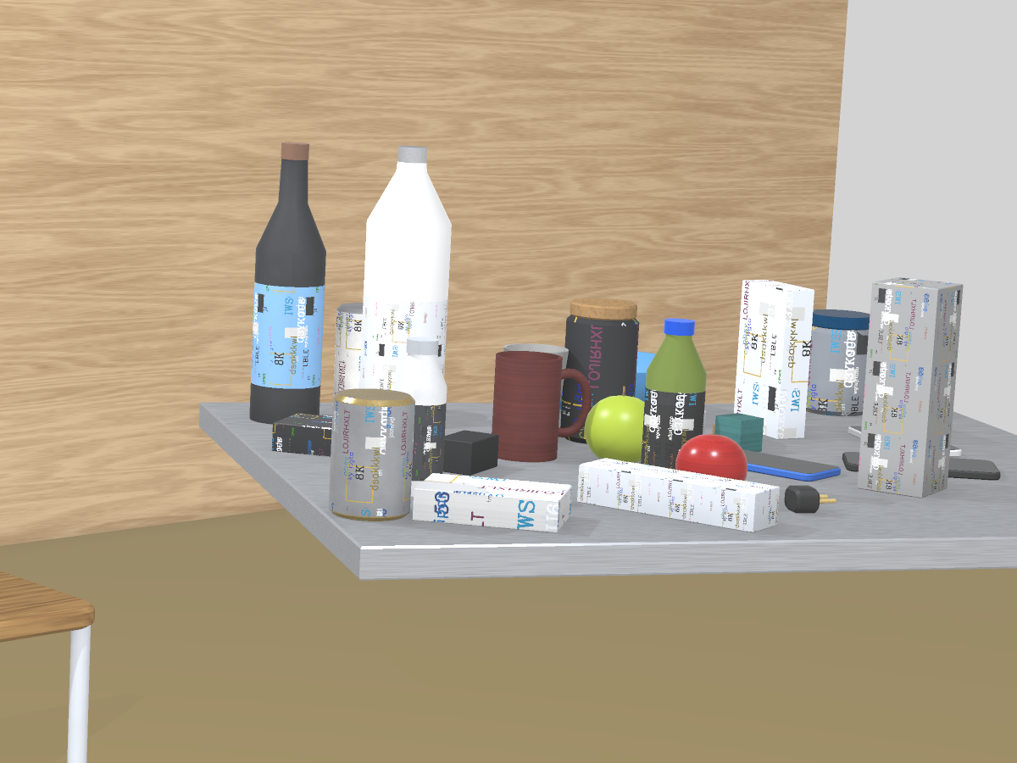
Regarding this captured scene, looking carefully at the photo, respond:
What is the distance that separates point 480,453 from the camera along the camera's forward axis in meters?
2.61

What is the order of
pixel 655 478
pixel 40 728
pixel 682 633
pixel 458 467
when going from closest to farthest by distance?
1. pixel 655 478
2. pixel 458 467
3. pixel 40 728
4. pixel 682 633

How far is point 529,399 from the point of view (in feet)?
8.76

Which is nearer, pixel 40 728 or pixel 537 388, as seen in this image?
pixel 537 388

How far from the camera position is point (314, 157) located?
6670 mm

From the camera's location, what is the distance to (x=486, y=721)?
491.8 centimetres

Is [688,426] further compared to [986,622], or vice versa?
[986,622]

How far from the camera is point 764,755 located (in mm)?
4794

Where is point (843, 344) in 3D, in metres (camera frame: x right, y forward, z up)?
(0.392, 3.063, 0.043)

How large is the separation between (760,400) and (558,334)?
4.48 meters

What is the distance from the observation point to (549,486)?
2.40 metres

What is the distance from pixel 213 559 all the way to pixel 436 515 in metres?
3.84

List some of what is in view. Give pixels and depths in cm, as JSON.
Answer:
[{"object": "bottle", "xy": [673, 396], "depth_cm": 254.0}, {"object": "box", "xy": [909, 387], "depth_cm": 259.1}]

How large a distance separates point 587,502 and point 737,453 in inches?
6.03

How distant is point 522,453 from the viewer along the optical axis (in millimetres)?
2678

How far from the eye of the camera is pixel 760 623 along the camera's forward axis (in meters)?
5.80

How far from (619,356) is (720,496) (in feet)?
1.36

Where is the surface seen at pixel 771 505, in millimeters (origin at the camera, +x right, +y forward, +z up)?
(242, 2412, -114)
